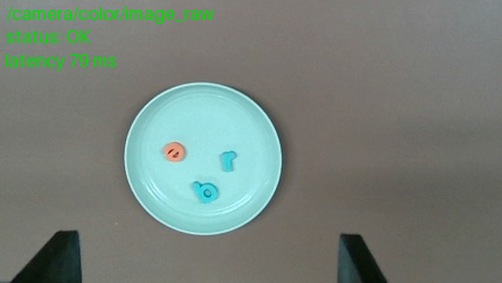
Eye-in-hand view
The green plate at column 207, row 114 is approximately 19.9 cm in width.
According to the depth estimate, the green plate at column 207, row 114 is 56.3 cm from the camera.
